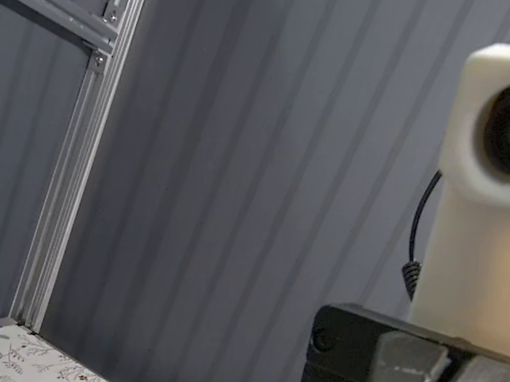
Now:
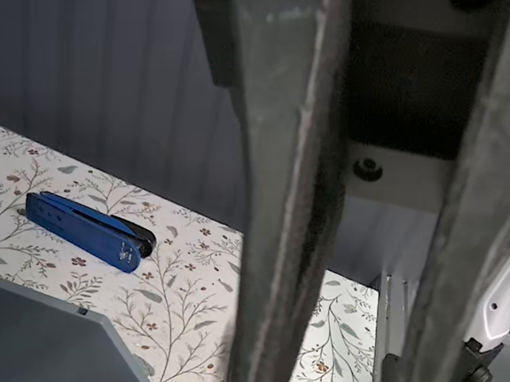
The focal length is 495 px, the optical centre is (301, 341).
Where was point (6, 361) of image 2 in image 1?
out of view
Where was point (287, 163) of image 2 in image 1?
moved
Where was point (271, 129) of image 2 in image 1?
moved
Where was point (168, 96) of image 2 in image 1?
[212, 346]
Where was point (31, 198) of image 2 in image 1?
out of view
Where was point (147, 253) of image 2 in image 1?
out of view
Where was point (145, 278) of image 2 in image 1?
out of view
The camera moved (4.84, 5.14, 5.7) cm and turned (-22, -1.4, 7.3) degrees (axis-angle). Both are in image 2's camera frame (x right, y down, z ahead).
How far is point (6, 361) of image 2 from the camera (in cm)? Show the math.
In image 1: out of view, so can't triangulate
Depth by eye: about 40.7 cm
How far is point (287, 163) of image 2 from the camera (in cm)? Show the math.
In image 1: it moved, so can't triangulate
Depth by eye: about 7.8 cm
